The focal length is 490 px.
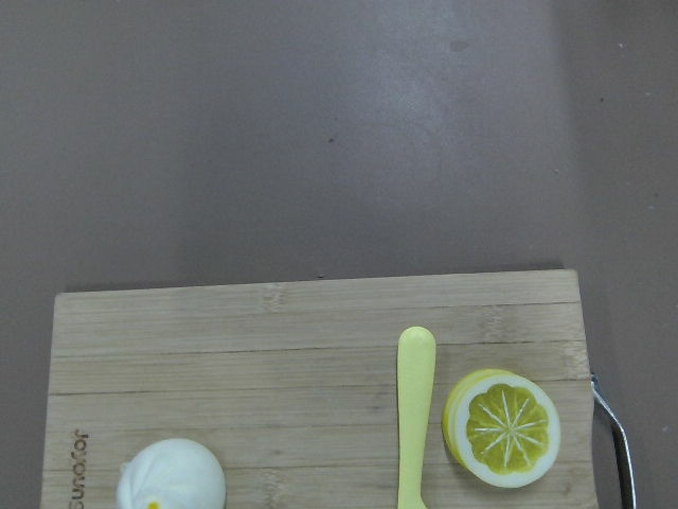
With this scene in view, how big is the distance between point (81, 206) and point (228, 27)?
0.554 feet

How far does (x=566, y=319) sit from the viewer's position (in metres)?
0.290

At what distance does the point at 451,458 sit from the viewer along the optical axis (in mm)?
280

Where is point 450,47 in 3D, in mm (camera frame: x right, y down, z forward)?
(79, -146, 348)

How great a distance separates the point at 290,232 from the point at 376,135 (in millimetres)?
90

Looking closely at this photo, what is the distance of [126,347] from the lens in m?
0.308

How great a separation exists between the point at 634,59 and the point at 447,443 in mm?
286

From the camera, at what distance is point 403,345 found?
0.947ft

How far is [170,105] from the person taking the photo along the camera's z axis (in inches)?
13.99

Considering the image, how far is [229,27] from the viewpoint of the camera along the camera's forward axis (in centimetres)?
36.4

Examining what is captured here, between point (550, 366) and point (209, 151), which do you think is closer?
point (550, 366)

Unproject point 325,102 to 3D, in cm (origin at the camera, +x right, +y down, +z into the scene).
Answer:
(-1.0, -10.7, 34.7)

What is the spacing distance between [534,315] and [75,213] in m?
0.313

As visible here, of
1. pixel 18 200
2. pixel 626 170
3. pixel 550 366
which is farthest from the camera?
pixel 18 200

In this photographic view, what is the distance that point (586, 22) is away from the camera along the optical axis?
34.4 centimetres

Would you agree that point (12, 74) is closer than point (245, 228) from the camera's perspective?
No

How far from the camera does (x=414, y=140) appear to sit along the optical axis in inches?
13.28

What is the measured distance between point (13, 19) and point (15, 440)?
1.024 feet

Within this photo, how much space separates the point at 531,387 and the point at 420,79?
8.52 inches

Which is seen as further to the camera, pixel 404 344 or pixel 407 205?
pixel 407 205

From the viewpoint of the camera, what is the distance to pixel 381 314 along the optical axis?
299mm

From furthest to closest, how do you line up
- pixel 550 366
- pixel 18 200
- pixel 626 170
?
1. pixel 18 200
2. pixel 626 170
3. pixel 550 366

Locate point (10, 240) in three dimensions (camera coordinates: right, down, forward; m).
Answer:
(-0.233, -0.009, 0.344)
